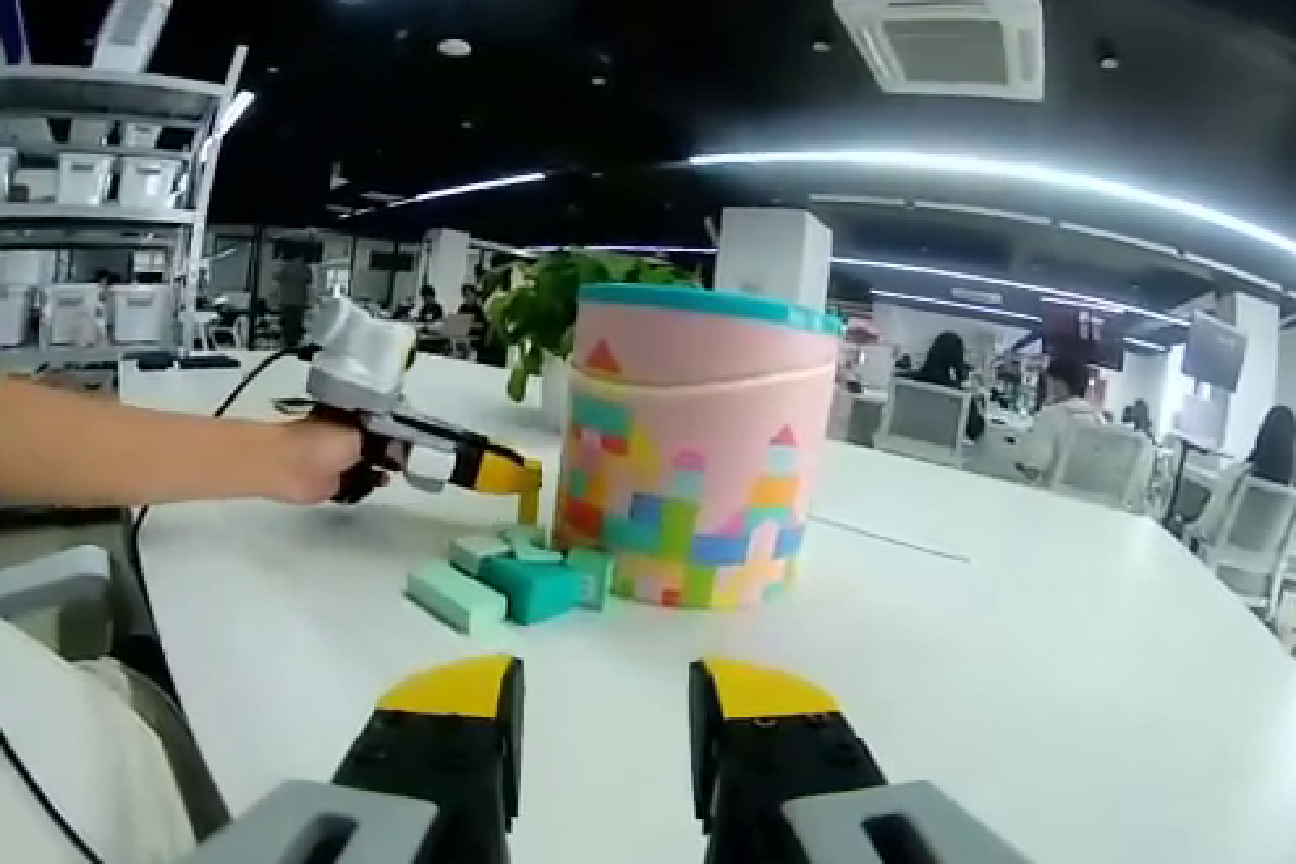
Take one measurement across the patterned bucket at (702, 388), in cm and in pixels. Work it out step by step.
Physical span ≈ 17.5 cm
Edge pixels: (566, 434), (818, 463)
Span in the image = √((818 - 566)² + (463 - 434)²) = 254 px
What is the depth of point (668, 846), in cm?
15.0
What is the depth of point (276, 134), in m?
4.212
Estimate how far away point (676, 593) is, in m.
0.344
